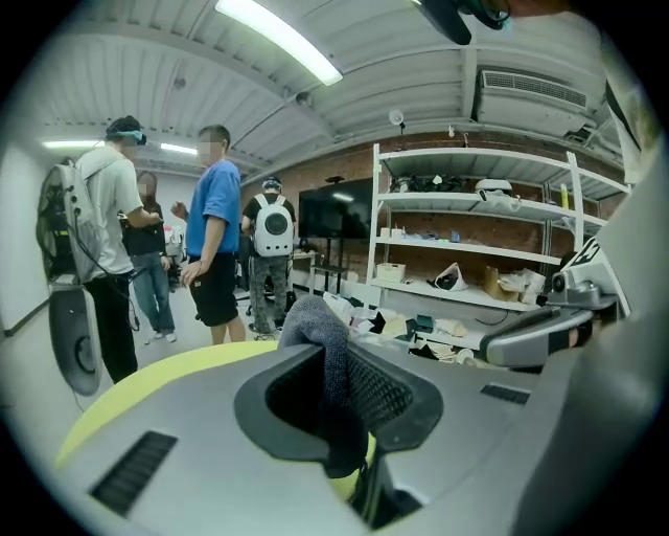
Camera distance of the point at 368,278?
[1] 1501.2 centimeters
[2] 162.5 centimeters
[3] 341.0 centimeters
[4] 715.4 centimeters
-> [2]
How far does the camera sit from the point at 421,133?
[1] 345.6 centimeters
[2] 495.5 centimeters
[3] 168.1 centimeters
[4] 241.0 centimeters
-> [3]
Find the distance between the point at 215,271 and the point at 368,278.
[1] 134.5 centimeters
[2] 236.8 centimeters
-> [1]
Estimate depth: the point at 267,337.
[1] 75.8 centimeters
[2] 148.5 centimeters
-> [2]
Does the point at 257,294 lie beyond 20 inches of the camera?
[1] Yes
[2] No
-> [1]
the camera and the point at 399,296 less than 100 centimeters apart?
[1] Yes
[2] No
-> [2]
